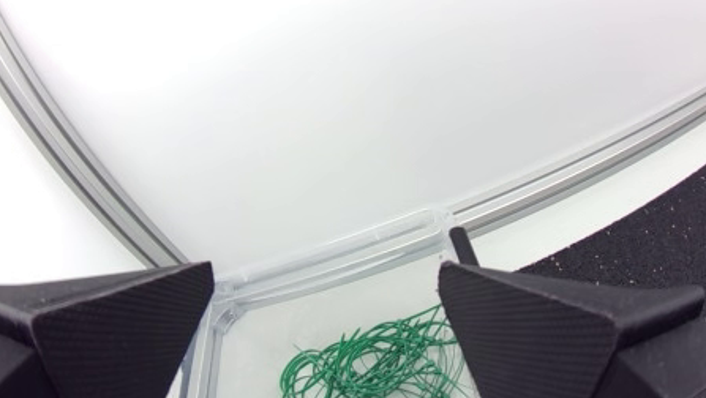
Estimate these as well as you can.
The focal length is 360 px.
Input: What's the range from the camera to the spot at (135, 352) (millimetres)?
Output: 60 millimetres
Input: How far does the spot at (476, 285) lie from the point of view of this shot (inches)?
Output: 3.2 inches
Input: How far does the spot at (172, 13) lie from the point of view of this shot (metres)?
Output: 0.291 metres
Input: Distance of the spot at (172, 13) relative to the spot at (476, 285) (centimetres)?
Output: 36.0 centimetres
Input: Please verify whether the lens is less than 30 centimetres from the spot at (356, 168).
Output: no
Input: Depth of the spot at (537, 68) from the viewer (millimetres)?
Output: 374 millimetres
